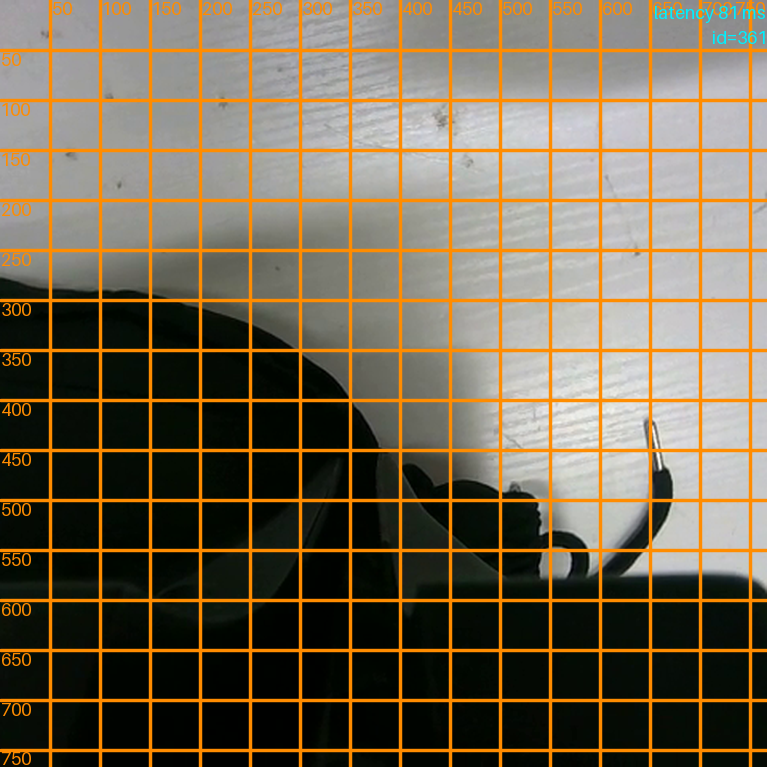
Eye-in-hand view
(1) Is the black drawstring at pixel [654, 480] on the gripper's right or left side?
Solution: right
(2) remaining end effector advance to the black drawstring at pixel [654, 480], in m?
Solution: 0.029
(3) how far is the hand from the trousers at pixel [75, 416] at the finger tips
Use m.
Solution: 0.097
